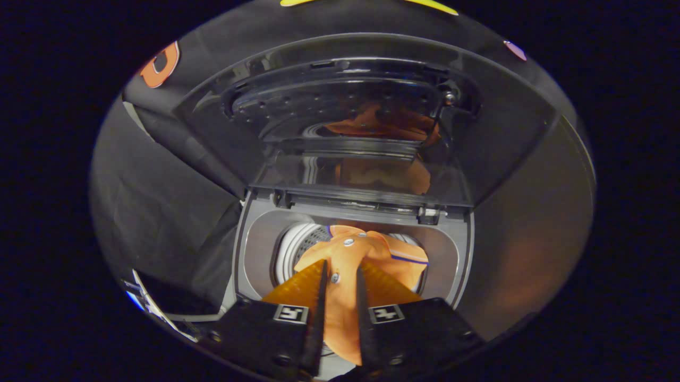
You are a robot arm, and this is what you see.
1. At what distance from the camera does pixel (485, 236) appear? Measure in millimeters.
169 millimeters.
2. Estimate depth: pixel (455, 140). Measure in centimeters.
11.3 centimeters.
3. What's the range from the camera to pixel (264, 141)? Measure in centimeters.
15.1 centimeters.
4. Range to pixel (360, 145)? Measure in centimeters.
14.0 centimeters.
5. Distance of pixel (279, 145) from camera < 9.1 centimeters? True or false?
False.
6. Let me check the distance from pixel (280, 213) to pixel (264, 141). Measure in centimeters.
15.0 centimeters.
